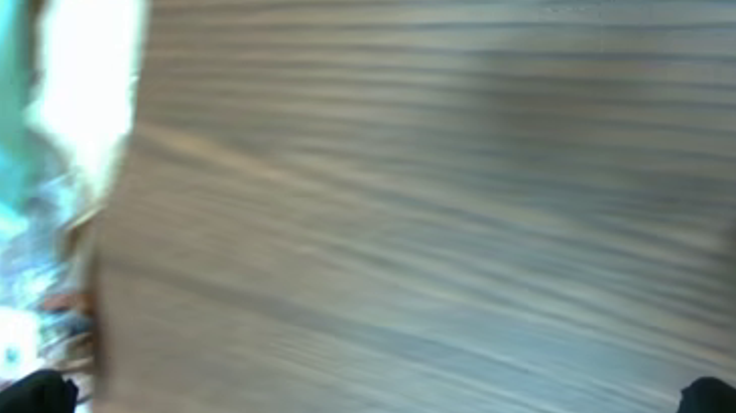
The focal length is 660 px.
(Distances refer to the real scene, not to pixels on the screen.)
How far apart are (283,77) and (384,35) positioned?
0.159 ft

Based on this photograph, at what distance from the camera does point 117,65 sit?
11.68 inches

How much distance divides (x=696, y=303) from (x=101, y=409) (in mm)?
311

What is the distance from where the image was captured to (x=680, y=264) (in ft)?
0.783

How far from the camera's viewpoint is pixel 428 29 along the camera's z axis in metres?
0.245

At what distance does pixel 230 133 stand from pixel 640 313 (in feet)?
0.608

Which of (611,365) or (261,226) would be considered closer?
(611,365)

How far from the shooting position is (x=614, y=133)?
0.764 ft

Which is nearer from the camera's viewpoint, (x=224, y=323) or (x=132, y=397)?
(x=224, y=323)

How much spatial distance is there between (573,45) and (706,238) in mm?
85

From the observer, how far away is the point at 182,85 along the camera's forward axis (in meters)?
0.291

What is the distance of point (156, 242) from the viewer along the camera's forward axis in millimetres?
324

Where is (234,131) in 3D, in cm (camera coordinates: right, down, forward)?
(-5.8, -3.3, 28.9)

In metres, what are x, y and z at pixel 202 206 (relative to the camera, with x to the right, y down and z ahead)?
(-0.076, 0.000, 0.308)

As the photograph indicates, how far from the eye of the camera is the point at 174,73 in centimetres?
29.1

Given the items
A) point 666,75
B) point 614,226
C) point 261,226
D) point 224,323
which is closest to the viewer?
point 666,75

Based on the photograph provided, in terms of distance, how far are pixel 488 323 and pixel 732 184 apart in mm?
108

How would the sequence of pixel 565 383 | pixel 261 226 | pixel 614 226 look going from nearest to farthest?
pixel 614 226 → pixel 565 383 → pixel 261 226

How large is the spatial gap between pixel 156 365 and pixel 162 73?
154 millimetres

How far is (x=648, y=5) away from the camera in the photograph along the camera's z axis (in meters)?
0.216

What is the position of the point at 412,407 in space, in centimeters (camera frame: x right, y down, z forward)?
(2.0, 9.1, 30.0)

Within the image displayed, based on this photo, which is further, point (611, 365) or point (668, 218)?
point (611, 365)

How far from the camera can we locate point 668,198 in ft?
0.764
